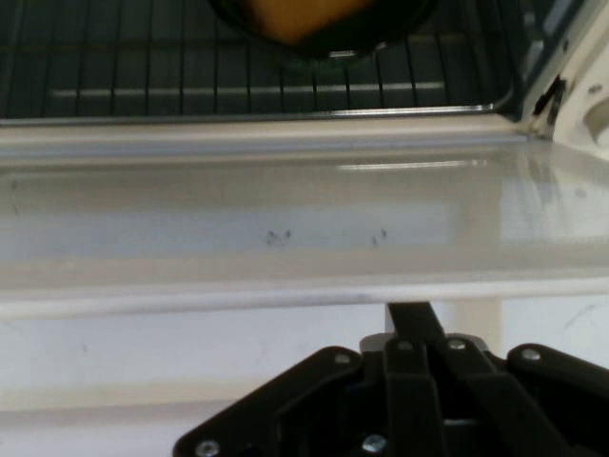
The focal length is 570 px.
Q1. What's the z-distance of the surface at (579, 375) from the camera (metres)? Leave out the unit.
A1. 0.126

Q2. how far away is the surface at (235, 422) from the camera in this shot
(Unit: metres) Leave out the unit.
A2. 0.109

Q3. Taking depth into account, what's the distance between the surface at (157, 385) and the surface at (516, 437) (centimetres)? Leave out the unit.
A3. 31.3

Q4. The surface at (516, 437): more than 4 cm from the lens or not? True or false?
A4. true

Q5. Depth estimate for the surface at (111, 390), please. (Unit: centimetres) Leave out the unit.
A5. 37.3

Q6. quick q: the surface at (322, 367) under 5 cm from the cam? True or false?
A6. false

